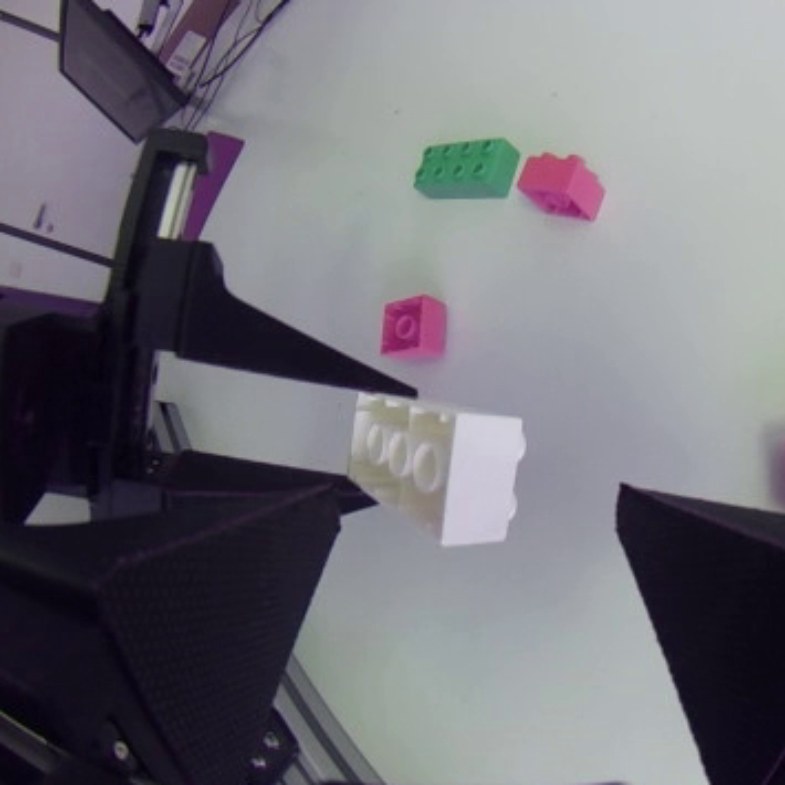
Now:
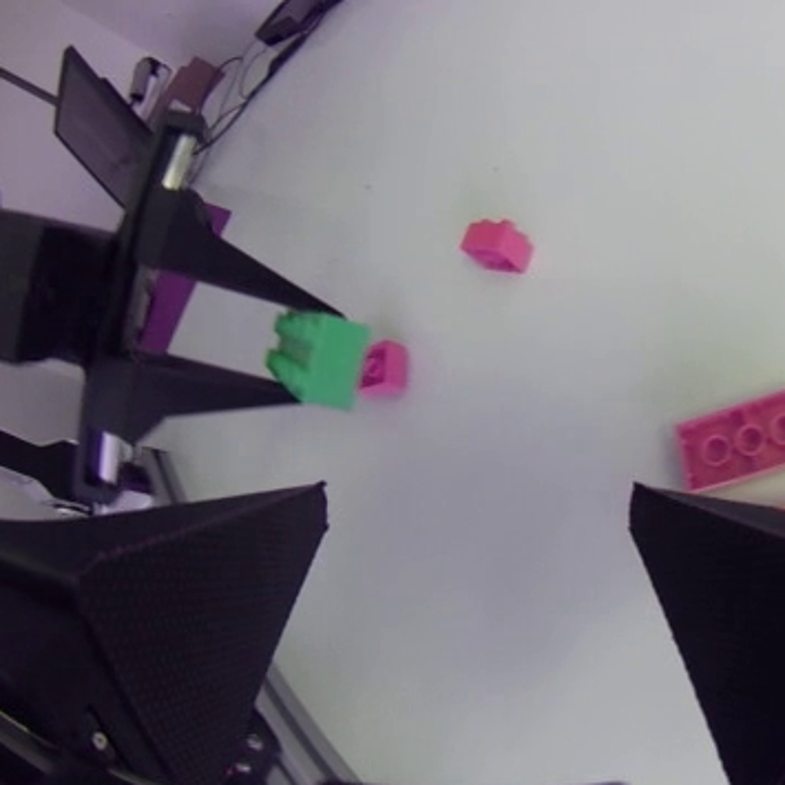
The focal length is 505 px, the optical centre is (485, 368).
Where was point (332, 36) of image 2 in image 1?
out of view
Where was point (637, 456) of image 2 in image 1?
[732, 467]
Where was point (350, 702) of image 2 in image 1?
[373, 701]
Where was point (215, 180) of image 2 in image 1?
[229, 108]
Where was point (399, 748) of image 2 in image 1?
[426, 756]
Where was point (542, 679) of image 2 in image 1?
[595, 707]
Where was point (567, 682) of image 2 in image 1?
[623, 712]
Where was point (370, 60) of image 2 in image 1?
out of view
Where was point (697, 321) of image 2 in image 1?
out of view
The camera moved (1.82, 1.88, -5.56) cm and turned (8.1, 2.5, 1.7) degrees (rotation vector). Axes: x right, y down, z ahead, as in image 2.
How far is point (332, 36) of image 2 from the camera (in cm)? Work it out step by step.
Match in image 1: out of view, so can't triangulate
Depth by eye ≈ 70.3 cm
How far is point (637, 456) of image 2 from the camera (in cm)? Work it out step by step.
Match in image 1: (732, 467)
Lens distortion: too large to triangulate
Depth by eye ≈ 23.8 cm
